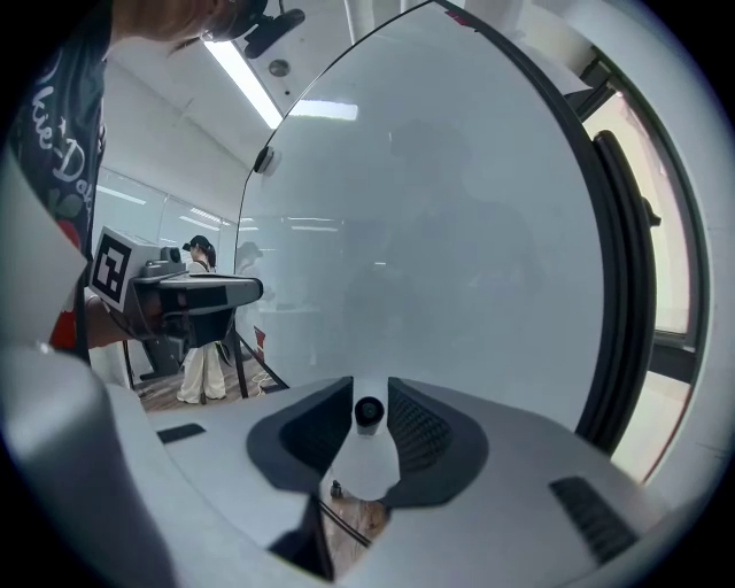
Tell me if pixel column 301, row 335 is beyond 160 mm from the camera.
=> yes
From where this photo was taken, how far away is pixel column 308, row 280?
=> The distance between the lens and pixel column 308, row 280 is 284 mm.
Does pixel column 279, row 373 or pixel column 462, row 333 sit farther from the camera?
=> Looking at pixel column 279, row 373 and pixel column 462, row 333, the one further back is pixel column 279, row 373.
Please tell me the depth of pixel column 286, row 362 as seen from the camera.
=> The estimated depth of pixel column 286, row 362 from the camera is 345 mm.
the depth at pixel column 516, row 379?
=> Along the camera's viewing axis, pixel column 516, row 379 is 98 mm out.
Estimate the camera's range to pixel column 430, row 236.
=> Seen from the camera, pixel column 430, row 236 lies at a depth of 146 mm.
